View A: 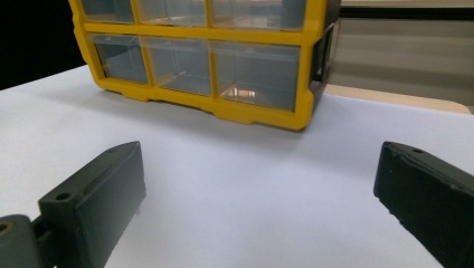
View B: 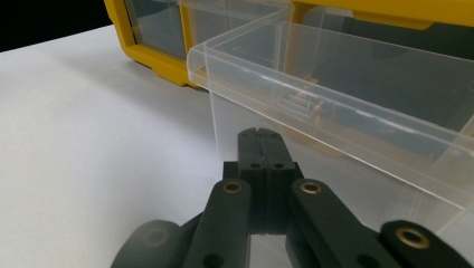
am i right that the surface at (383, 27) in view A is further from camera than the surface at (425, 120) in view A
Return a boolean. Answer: True
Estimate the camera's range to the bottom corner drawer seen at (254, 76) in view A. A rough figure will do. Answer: 307 mm
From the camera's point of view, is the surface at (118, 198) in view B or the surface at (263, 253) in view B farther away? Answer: The surface at (118, 198) in view B
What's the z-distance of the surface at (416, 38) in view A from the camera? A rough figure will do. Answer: 1020 mm
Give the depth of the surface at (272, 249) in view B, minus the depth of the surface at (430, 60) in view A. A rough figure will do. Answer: -886 mm
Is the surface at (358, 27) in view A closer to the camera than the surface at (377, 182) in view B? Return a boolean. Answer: False
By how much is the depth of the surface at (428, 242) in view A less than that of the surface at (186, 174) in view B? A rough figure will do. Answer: 116 mm
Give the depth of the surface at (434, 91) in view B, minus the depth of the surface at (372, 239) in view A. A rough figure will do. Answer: -39 mm
